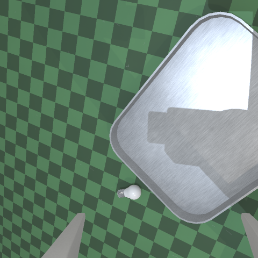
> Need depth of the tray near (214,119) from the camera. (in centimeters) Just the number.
32.3
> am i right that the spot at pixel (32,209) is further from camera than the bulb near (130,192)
Yes
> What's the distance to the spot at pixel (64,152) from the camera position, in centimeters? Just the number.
46.1
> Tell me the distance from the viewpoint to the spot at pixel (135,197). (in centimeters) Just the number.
39.0
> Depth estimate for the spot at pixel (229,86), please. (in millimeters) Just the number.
305
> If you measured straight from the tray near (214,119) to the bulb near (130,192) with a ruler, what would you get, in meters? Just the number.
0.176
